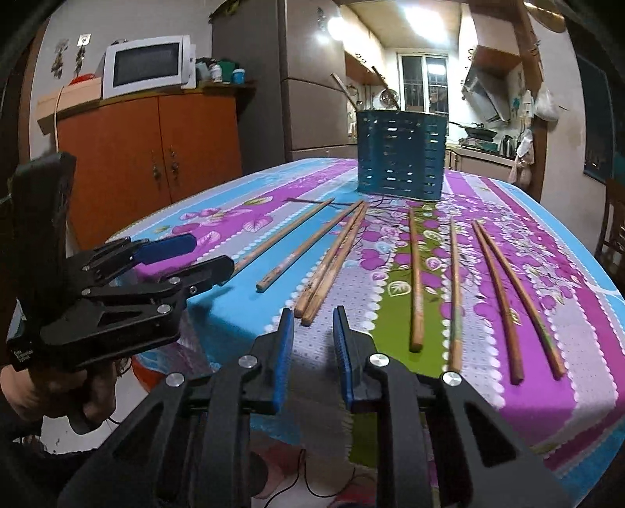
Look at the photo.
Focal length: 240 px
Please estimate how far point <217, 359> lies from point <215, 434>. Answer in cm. Approximately 13 cm.
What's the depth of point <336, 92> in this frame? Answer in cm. Approximately 113 cm.
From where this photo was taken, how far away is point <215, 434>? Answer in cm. Approximately 4 cm.
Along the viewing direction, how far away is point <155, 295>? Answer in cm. Approximately 10 cm.
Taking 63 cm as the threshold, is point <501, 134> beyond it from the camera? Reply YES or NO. YES.
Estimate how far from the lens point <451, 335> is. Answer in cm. Approximately 12 cm.
